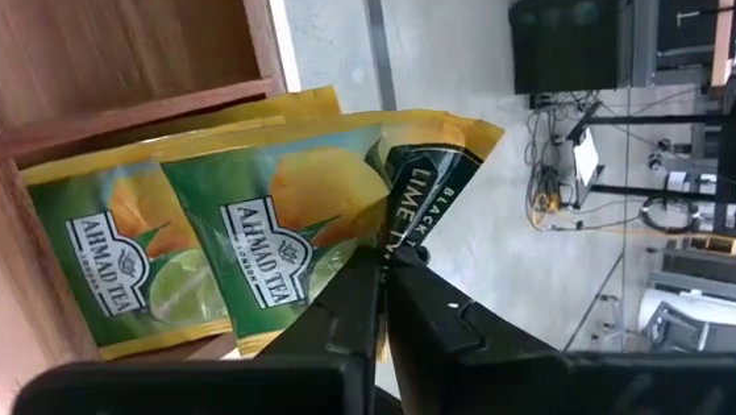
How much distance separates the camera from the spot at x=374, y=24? 1.41 metres
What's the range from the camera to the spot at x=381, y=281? 0.10 metres
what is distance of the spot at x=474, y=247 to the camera 2.11 metres
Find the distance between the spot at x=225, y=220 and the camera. 0.10 metres
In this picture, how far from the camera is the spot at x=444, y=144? 0.10 metres
